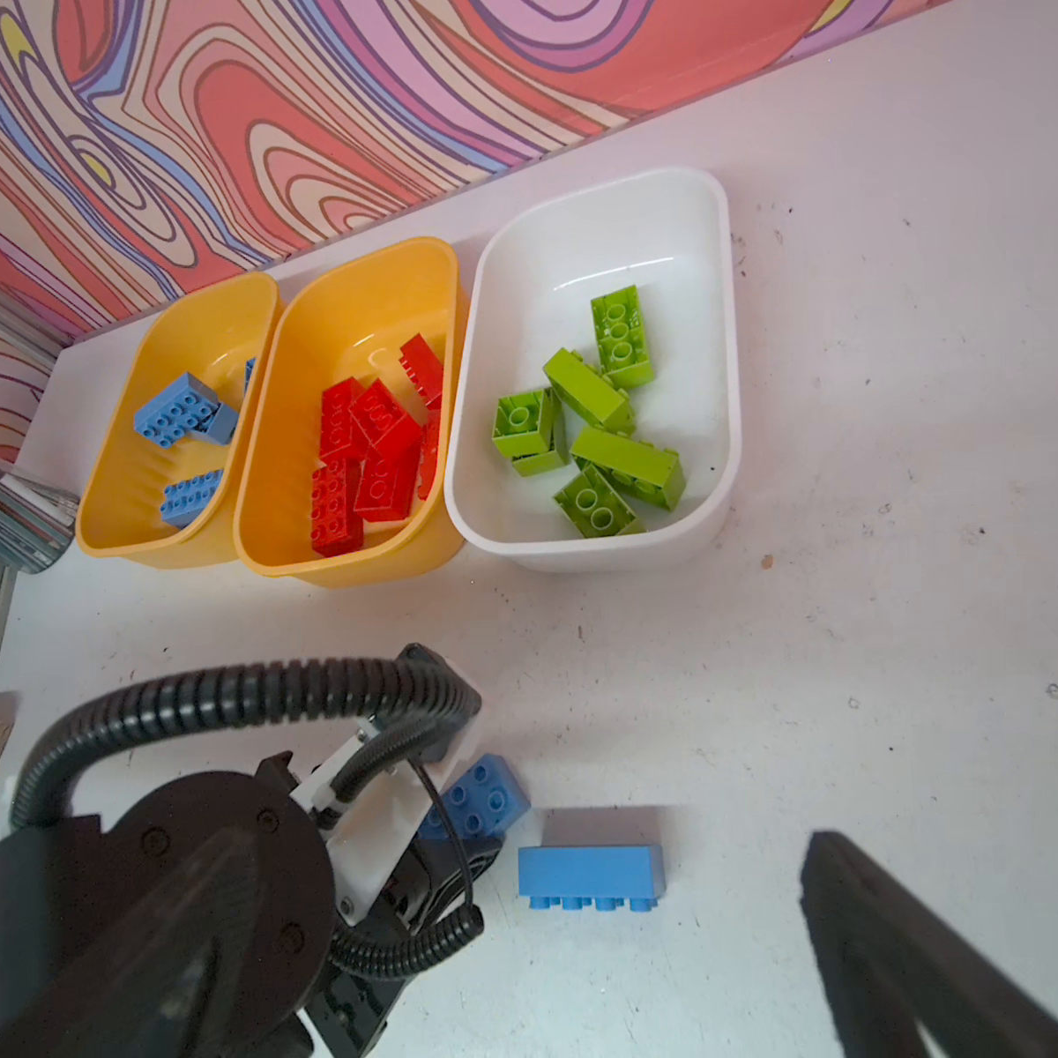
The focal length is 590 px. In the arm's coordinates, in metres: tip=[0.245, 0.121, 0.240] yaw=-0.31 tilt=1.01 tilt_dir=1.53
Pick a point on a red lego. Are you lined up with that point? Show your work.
Red lego: pixel (339, 534)
Where the gripper would land if lowered straight down: (706, 857)
Gap right in the picture: about -0.221 m
Gap up in the picture: about 0.193 m
Picture right, in the arm's axes = (cos(yaw), sin(yaw)) = (cos(-0.31), sin(-0.31)) = (0.952, -0.305)
Picture up, in the arm's axes = (-sin(yaw), cos(yaw)) = (0.305, 0.952)
Move = gap right * picture right + gap up * picture up = -0.221 * (0.952, -0.305) + 0.193 * (0.305, 0.952) = (-0.152, 0.251) m
Target = tip + move = (0.245, 0.121) + (-0.152, 0.251) = (0.093, 0.372) m
Distance to move = sqrt((-0.152)^2 + 0.251^2) = 0.293 m
Lined up (within 0.02 m)? 0.293 >= 0.02, so no
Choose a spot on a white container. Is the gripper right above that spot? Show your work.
White container: pixel (645, 229)
Where the gripper would land if lowered straight down: (706, 857)
Gap right in the picture: about 0.018 m, ignoring height (the point only appears left of the landing spot because of the viewpoint)
Gap up in the picture: about 0.361 m
Picture right, in the arm's axes = (cos(yaw), sin(yaw)) = (cos(-0.31), sin(-0.31)) = (0.952, -0.305)
Picture up, in the arm's axes = (-sin(yaw), cos(yaw)) = (0.305, 0.952)
Move = gap right * picture right + gap up * picture up = 0.018 * (0.952, -0.305) + 0.361 * (0.305, 0.952) = (0.127, 0.338) m
Target = tip + move = (0.245, 0.121) + (0.127, 0.338) = (0.372, 0.459) m
Distance to move = sqrt(0.127^2 + 0.338^2) = 0.361 m
Lined up (within 0.02 m)? 0.361 >= 0.02, so no
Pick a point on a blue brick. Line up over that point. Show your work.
Blue brick: pixel (575, 875)
Where the gripper would land if lowered straight down: (706, 857)
Gap right in the picture: about -0.056 m
Gap up in the picture: about -0.006 m
Picture right, in the arm's axes = (cos(yaw), sin(yaw)) = (cos(-0.31), sin(-0.31)) = (0.952, -0.305)
Picture up, in the arm's axes = (-sin(yaw), cos(yaw)) = (0.305, 0.952)
Move = gap right * picture right + gap up * picture up = -0.056 * (0.952, -0.305) + (-0.006) * (0.305, 0.952) = (-0.055, 0.011) m
Target = tip + move = (0.245, 0.121) + (-0.055, 0.011) = (0.190, 0.132) m
Distance to move = sqrt((-0.055)^2 + 0.011^2) = 0.056 m
Lined up already (within 0.02 m)? 0.056 >= 0.02, so no
